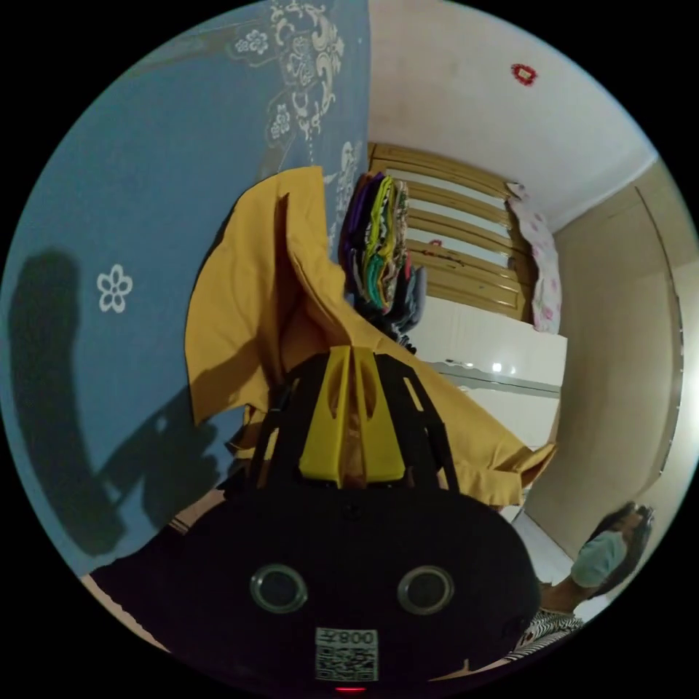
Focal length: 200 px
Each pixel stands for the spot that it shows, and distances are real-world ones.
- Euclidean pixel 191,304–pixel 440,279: 193.5 cm
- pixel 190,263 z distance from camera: 11.6 cm
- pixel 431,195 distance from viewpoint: 172.4 cm
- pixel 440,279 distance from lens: 169.4 cm
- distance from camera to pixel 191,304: 12.6 cm
